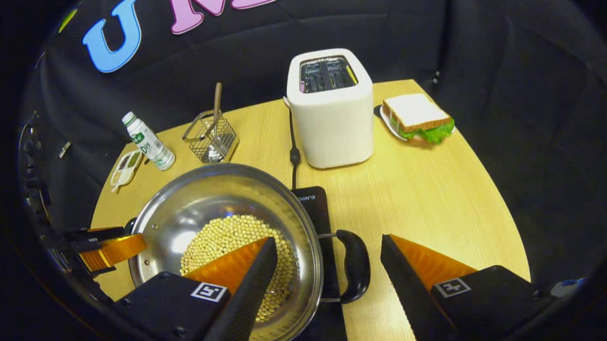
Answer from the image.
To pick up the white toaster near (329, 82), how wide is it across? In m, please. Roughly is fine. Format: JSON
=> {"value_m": 0.11}
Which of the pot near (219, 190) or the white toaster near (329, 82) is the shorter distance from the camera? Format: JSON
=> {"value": "pot"}
